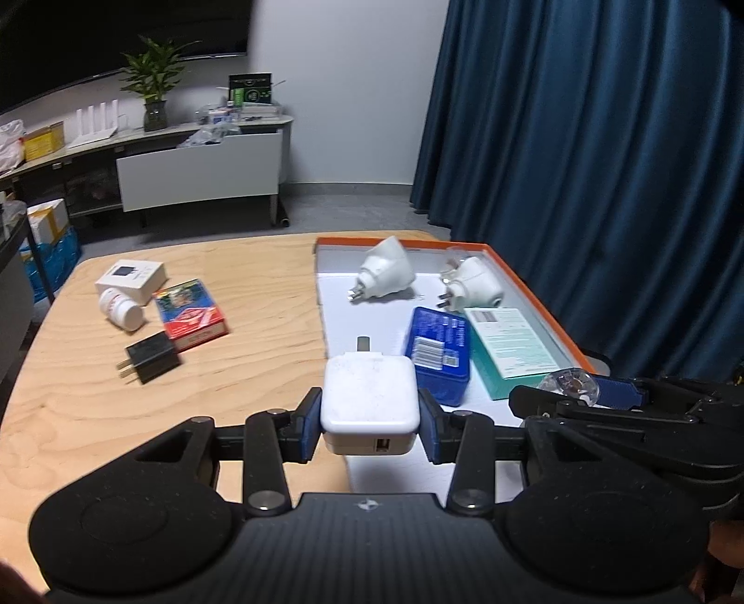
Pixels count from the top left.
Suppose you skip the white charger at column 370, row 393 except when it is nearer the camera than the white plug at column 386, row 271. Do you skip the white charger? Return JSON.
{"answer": "no"}
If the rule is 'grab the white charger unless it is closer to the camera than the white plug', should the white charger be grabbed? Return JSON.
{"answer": "no"}
